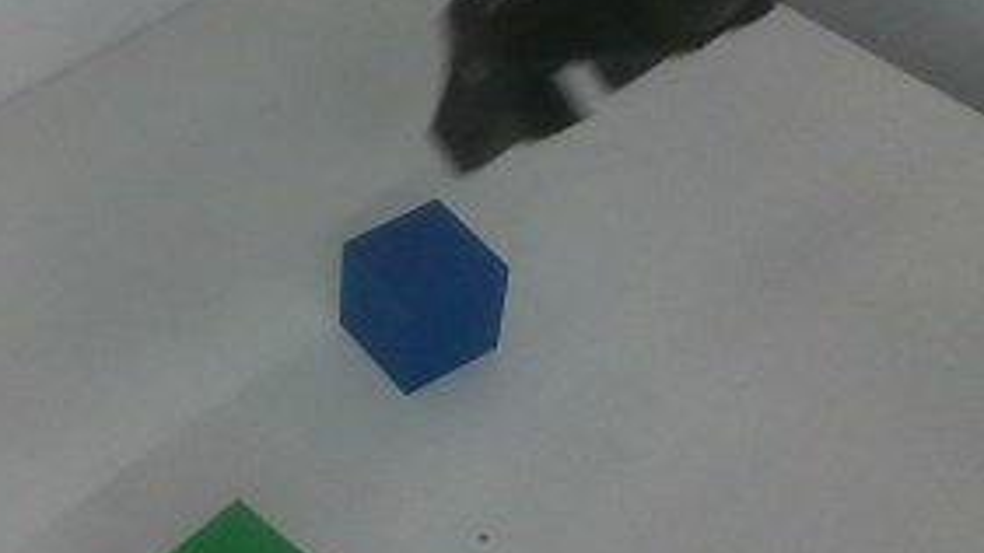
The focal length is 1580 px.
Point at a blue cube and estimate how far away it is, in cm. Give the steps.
Pixel: (428, 278)
Opposite edges: (350, 333), (492, 256)
Size in the image = √((492 − 350)² + (333 − 256)²) = 162 px
Actual size ≈ 7.1 cm
Distance from the camera = focal length × actual size ÷ size in the image = 1580 × 7.1 ÷ 162 = 69.2 cm
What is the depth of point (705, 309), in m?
0.71
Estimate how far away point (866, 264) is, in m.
0.73
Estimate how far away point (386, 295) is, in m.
0.66
